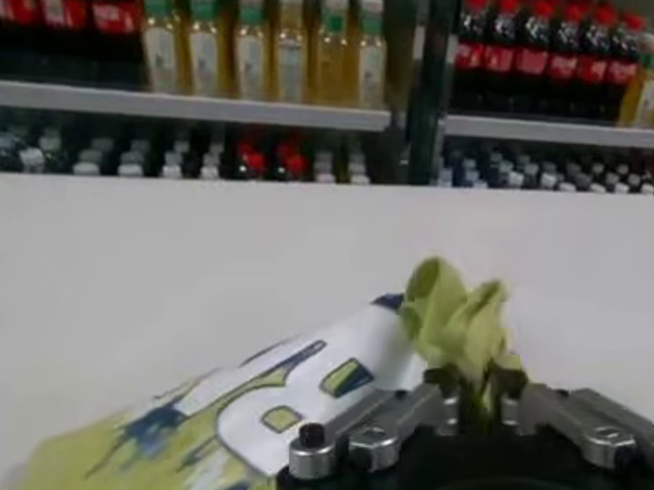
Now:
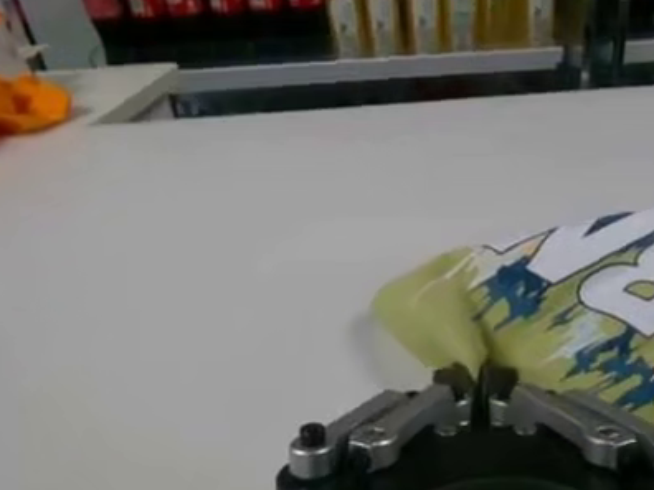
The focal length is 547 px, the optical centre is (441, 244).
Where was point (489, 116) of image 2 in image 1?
[263, 207]
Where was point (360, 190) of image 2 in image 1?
[78, 296]
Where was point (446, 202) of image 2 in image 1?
[170, 319]
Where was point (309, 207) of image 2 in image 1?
[4, 316]
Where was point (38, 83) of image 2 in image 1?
out of view
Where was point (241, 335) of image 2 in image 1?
out of view
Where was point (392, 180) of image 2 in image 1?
[121, 285]
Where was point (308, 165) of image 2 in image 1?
[28, 255]
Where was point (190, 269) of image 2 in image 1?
out of view
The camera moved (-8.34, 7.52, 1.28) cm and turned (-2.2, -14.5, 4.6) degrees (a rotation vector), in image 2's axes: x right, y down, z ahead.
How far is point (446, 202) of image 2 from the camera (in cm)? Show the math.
Match in image 1: (170, 319)
Lens distortion: small
Without the rotation = (170, 319) rotated by (2.2, 14.5, -4.6) degrees = (332, 307)
Parallax in x = 332 - 446 = -114 px
Pixels from centre = 332 - 441 = -109 px
Depth = (focal length * move right - pixels from centre * move ahead) / parallax = (547 * (-8.34) - (-109) * 1.28) / (-114) = (-4561.98 - (-139.52)) / (-114) = -4422.46 / (-114) = 38.8 cm
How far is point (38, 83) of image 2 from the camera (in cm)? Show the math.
Match in image 1: out of view, so can't triangulate
Depth by eye ≈ 59.7 cm
